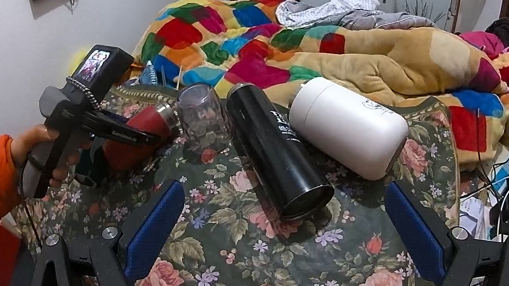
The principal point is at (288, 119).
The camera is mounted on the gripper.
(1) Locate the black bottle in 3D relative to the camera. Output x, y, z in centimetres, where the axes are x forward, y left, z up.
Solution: (24.0, 0.4, -3.9)
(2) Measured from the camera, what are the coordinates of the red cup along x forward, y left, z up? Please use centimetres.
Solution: (31.3, 19.5, -0.5)
